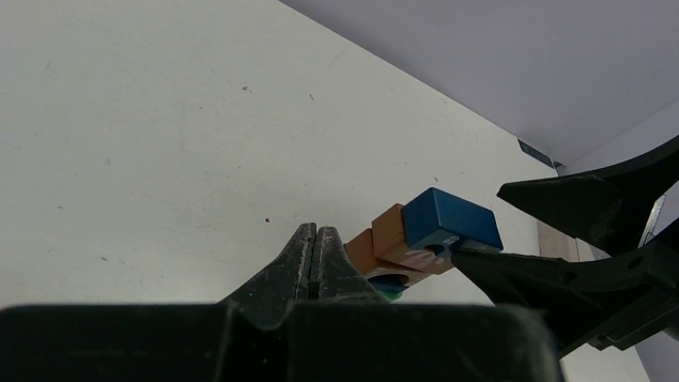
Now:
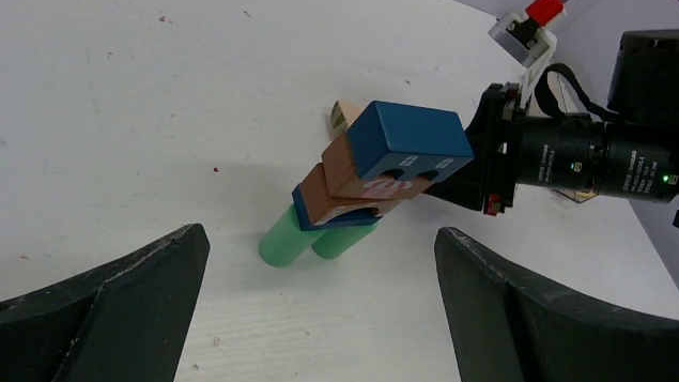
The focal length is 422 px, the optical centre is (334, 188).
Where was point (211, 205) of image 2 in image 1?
[258, 250]
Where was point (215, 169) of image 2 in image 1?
[267, 220]
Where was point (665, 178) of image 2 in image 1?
moved
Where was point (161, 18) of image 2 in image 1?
[244, 88]
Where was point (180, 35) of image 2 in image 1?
[256, 103]
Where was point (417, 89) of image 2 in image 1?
[443, 187]
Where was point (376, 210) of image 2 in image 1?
[406, 279]
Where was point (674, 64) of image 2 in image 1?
moved
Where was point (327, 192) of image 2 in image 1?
[373, 253]
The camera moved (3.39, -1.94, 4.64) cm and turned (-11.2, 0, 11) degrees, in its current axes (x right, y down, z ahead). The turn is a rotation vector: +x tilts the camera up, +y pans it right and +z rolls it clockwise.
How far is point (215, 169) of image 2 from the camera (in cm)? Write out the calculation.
In image 1: (267, 220)
Lens distortion: small
Without the rotation = (267, 220) rotated by (11.2, 0, -11) degrees = (266, 150)
Disparity in x = 266 - 215 = 51 px
Pixels from centre = 266 - 334 = -68 px
Depth = (focal length * move right - pixels from centre * move ahead) / disparity = (422 * 3.39 - (-68) * 4.64) / 51 = (1430.58 - (-315.52)) / 51 = 1746.1 / 51 = 34.2 cm
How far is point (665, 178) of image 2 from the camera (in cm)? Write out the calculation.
In image 1: it moved, so can't triangulate
Depth: about 28.6 cm
